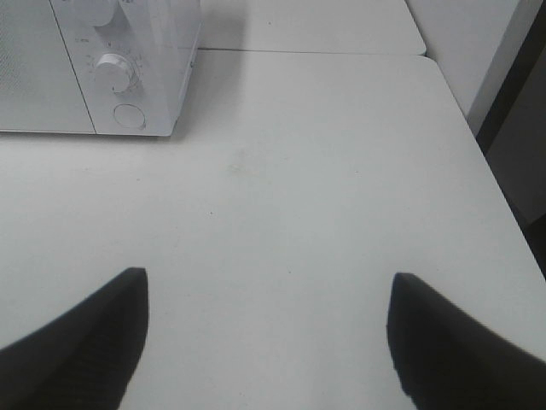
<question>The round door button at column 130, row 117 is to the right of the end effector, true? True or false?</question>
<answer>False</answer>
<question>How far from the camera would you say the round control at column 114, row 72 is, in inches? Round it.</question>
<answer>About 17 in</answer>
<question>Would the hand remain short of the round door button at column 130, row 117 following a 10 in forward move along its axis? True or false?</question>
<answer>True</answer>
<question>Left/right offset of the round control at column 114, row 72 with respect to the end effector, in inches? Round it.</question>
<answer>Left 6 in</answer>
